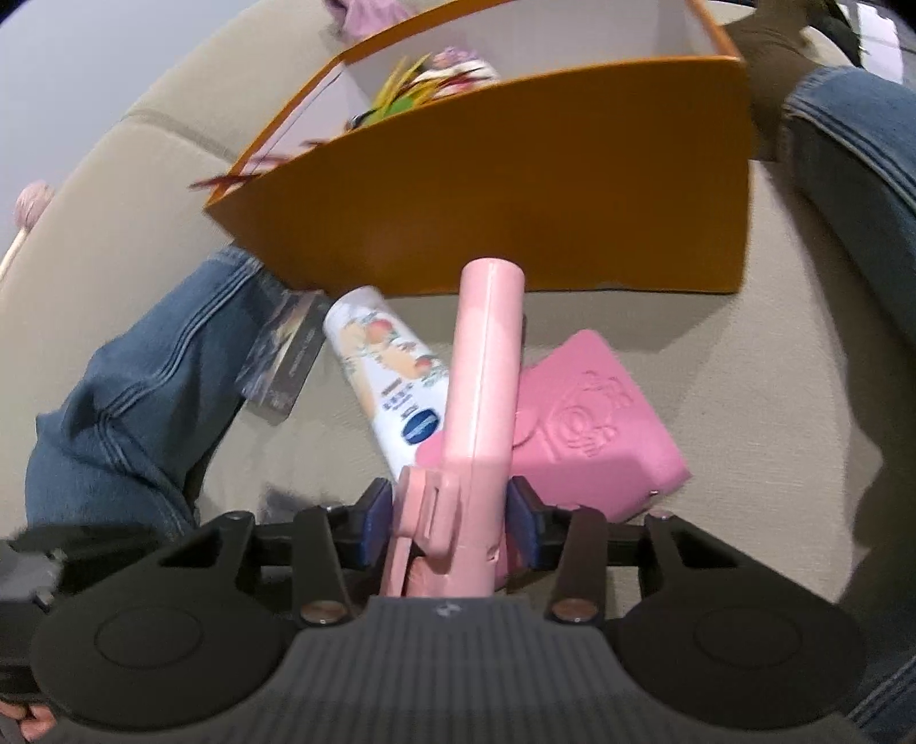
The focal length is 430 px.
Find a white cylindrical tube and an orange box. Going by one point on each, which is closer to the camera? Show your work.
White cylindrical tube: at (390, 378), depth ≈ 22.4 cm
Orange box: at (516, 189), depth ≈ 16.0 cm
Compare the depths: 16.0 < 22.4
Closer to the camera: orange box
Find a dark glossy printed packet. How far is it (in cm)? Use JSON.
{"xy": [287, 361], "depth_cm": 27.2}
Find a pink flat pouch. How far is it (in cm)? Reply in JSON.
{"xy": [596, 424], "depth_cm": 16.1}
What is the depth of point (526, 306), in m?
0.224
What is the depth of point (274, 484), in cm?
26.0
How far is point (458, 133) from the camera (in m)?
0.141
